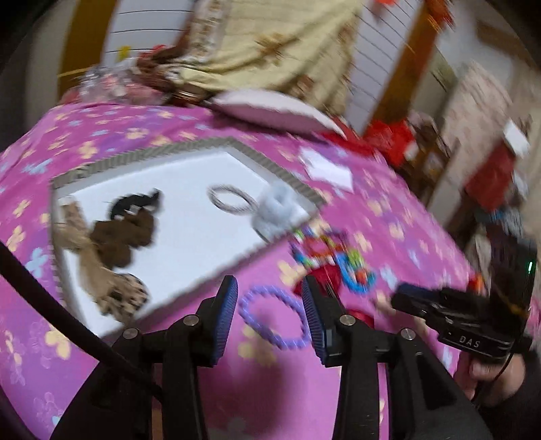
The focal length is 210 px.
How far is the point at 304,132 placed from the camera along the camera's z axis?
640mm

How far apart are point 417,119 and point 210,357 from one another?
163.8 cm

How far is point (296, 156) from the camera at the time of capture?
1.712 ft

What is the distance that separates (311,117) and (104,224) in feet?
1.922

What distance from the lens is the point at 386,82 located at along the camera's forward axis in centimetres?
105.5

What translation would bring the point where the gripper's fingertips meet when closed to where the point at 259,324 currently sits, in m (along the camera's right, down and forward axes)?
(-0.009, 0.052, 0.041)

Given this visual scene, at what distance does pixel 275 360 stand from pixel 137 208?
0.205 meters

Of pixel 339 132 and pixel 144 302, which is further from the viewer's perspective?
pixel 339 132

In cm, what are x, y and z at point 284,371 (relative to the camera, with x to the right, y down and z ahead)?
(1.2, 12.3, 14.7)

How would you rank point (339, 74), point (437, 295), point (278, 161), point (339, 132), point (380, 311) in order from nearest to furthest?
point (437, 295) → point (380, 311) → point (278, 161) → point (339, 132) → point (339, 74)

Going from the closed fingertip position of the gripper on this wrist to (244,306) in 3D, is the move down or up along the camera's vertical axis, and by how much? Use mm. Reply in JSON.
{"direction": "down", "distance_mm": 37}

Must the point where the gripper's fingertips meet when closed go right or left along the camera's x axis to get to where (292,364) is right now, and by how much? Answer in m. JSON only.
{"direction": "right", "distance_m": 0.020}

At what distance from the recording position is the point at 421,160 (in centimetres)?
108.6

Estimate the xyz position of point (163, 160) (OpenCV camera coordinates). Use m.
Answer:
(-0.173, -0.107, 0.292)

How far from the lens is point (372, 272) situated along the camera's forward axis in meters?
0.254

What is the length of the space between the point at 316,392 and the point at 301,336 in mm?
59

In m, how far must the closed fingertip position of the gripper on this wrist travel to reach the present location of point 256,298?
0.073

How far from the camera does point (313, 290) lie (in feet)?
0.325

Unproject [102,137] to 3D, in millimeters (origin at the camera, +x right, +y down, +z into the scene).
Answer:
(-351, -188, 299)

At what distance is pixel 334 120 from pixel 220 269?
0.917m

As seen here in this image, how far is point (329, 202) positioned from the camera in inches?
15.36

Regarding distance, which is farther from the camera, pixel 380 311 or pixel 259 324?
pixel 380 311

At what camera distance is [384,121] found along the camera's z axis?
1279 millimetres

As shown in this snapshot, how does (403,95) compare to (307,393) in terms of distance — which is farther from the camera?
(403,95)

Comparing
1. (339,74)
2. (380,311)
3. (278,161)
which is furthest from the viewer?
(339,74)

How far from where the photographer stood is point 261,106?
0.478 metres

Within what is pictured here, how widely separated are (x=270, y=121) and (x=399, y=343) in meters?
0.613
